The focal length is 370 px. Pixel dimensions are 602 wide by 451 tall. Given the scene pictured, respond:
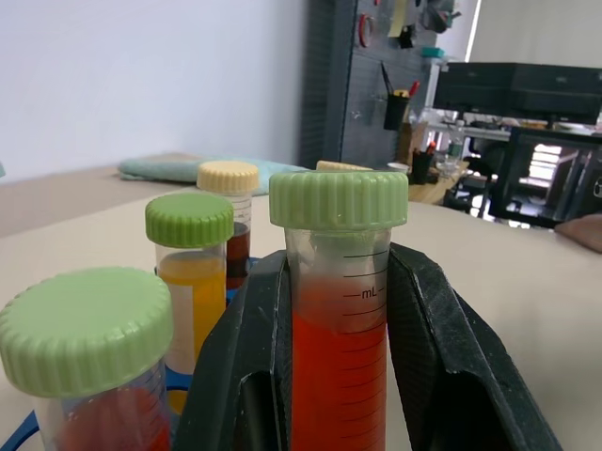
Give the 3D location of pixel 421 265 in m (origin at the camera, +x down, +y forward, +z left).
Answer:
(0.008, 0.080, -0.026)

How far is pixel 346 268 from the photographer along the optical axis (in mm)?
83

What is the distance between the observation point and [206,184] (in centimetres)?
20.4

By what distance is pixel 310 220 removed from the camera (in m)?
0.078

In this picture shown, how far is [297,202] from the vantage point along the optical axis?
0.256 feet

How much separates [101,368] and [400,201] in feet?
0.237

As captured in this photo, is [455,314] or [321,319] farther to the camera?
[321,319]

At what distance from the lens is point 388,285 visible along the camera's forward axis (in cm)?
8.9

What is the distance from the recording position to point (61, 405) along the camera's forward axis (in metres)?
0.080

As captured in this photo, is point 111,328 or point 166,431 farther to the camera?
point 166,431

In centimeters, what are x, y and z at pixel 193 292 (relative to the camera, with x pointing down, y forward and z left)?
(2.7, 15.2, 4.4)

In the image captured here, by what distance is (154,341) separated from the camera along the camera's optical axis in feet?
0.272

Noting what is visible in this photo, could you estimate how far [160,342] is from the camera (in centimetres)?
8.5

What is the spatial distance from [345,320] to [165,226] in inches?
3.27

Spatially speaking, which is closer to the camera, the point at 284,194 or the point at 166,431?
the point at 284,194

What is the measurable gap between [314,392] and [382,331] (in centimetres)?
2.2

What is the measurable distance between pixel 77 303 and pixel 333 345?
59 millimetres

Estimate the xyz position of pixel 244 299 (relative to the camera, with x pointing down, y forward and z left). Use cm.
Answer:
(1.4, 7.4, 1.1)

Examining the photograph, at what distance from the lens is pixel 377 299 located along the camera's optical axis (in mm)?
88
